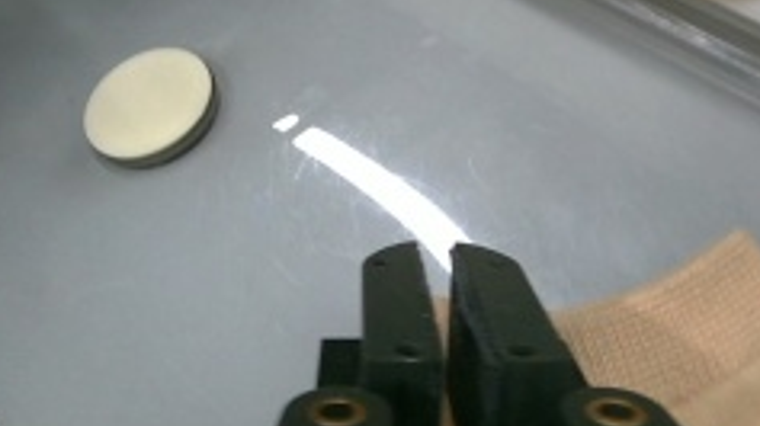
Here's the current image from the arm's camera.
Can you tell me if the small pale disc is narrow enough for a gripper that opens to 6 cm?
Yes.

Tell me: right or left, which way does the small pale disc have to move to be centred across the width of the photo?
Right.

